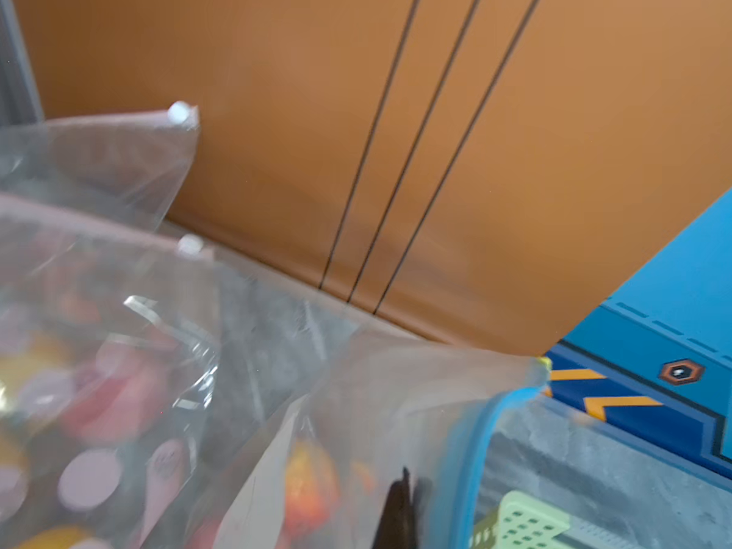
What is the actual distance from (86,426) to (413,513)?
0.24m

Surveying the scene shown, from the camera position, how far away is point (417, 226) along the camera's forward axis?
40.5cm

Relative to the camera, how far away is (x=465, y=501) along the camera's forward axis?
0.245 ft

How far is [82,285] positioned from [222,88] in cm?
18.7

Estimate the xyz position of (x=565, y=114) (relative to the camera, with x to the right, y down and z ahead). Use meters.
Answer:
(0.152, -0.114, 0.292)

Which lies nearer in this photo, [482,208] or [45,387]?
[45,387]

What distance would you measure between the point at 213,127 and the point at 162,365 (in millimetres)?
215

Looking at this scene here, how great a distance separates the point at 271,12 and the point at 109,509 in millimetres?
319

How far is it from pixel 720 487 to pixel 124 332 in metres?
0.69

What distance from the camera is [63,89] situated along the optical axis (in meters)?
0.43

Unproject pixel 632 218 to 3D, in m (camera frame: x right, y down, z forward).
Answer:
(0.232, -0.046, 0.329)

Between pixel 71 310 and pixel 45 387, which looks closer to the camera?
pixel 45 387

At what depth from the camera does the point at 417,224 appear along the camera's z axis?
404 millimetres

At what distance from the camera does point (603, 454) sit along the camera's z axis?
464 millimetres

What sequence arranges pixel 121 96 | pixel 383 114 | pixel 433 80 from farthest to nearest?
pixel 121 96
pixel 383 114
pixel 433 80

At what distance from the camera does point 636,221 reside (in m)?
0.33

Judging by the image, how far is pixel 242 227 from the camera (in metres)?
0.48

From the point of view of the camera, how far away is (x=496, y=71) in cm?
29.0

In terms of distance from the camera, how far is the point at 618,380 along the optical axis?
0.47 m

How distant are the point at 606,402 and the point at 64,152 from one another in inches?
23.89

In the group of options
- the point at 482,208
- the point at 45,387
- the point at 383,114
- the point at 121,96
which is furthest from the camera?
the point at 121,96

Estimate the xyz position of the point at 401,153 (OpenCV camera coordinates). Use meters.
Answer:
(0.033, -0.100, 0.359)

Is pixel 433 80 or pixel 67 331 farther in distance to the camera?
pixel 433 80
